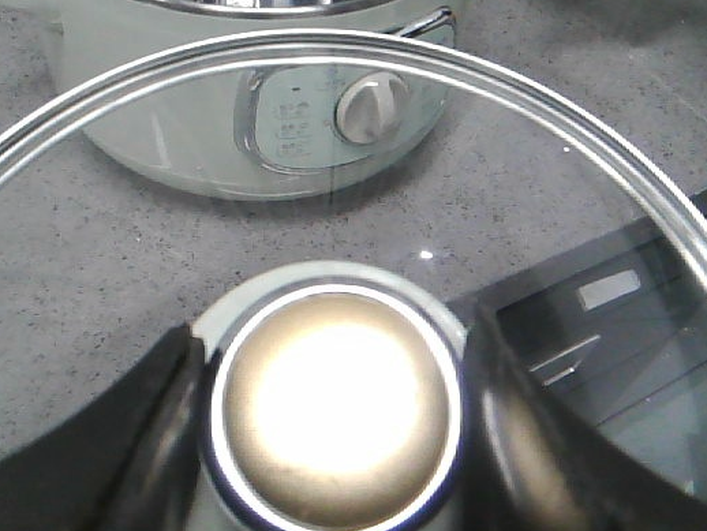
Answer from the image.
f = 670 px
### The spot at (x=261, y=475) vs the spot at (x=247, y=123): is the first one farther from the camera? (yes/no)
No.

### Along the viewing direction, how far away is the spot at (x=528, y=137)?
About 44.6 centimeters.

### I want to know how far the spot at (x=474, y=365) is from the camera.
About 11.2 centimeters.

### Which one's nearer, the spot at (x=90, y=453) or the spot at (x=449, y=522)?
The spot at (x=90, y=453).

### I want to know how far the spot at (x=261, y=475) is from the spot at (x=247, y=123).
About 23.5 centimeters.

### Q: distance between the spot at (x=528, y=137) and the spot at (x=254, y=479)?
About 38.8 centimeters.

